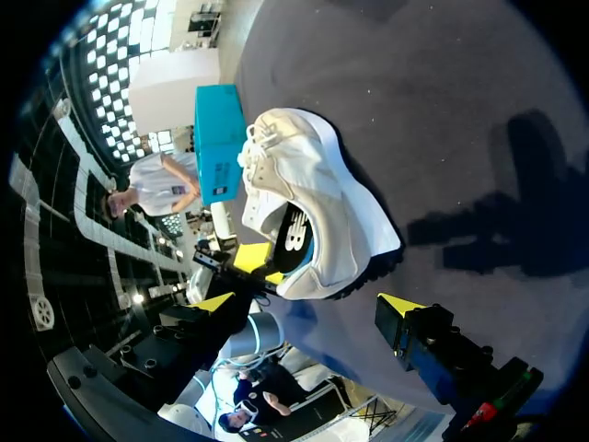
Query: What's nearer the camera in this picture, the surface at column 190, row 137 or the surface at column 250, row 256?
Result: surface at column 250, row 256
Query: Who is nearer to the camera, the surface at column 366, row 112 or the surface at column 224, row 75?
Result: surface at column 366, row 112
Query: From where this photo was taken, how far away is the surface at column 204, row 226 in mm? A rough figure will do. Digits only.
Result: 6496
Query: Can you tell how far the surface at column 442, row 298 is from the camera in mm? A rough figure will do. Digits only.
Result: 147
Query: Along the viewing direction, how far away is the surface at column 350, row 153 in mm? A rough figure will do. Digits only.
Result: 210
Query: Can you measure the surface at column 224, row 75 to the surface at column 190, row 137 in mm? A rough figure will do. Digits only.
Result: 2905
